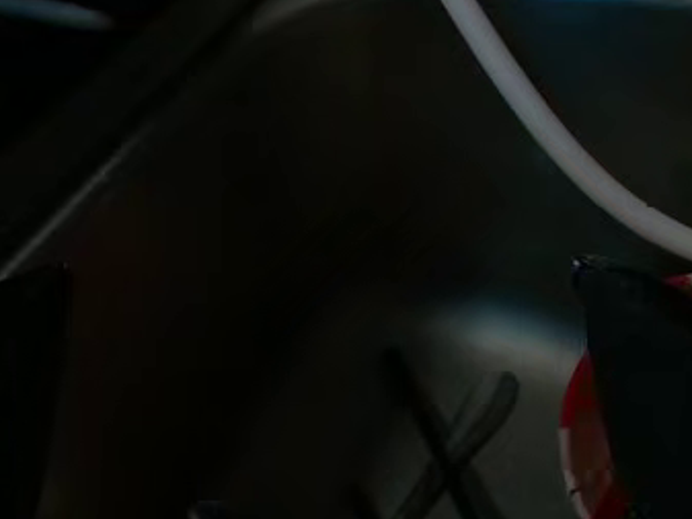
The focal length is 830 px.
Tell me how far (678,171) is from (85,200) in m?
0.219

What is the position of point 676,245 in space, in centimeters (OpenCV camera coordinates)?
(11.3, -0.6, 30.0)

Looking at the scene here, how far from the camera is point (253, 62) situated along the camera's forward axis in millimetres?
283

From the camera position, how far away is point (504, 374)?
0.385 metres

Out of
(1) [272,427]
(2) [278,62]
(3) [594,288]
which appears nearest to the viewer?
(3) [594,288]

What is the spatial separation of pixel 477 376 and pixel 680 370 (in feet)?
0.988

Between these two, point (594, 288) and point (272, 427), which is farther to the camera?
point (272, 427)

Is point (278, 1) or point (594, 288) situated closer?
point (594, 288)

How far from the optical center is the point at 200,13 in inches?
10.69

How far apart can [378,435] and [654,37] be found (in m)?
0.197

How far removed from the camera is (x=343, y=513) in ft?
1.162

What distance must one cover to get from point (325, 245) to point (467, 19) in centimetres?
11.3

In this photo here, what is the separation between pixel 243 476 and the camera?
0.347 metres

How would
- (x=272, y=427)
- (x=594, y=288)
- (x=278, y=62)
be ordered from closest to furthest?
(x=594, y=288) → (x=278, y=62) → (x=272, y=427)

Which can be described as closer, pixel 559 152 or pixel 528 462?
pixel 559 152

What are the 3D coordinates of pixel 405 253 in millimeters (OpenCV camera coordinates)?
(25, -3, 374)

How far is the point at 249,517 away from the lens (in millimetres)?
341

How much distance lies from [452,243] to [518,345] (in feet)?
0.186

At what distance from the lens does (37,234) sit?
0.715 feet

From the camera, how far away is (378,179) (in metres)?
0.342

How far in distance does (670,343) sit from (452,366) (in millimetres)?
300

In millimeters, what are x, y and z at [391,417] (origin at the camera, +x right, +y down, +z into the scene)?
(19, 69, 378)

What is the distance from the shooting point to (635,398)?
97mm
